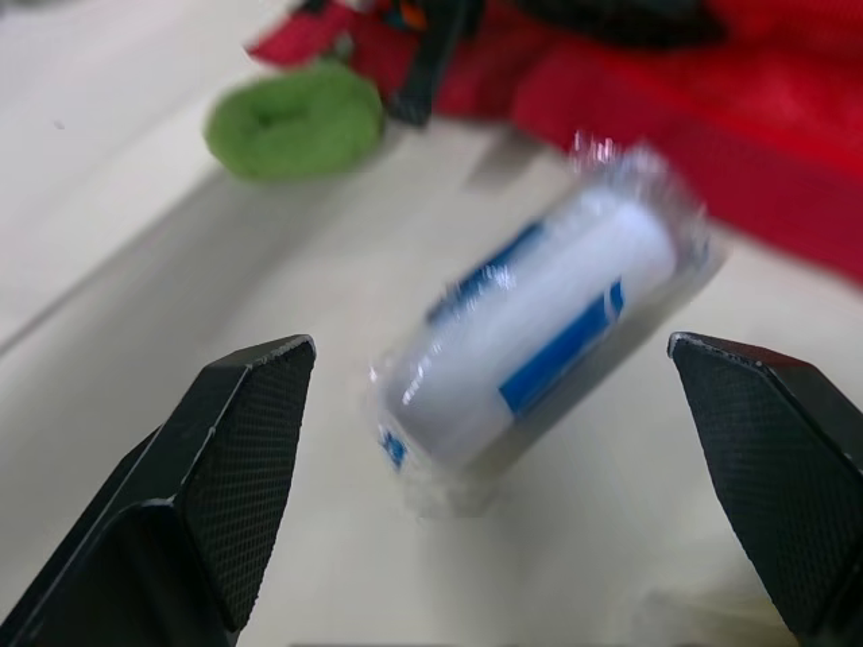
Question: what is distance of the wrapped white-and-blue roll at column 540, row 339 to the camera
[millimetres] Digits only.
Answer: 126

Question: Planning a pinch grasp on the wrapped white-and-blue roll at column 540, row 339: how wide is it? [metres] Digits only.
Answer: 0.043

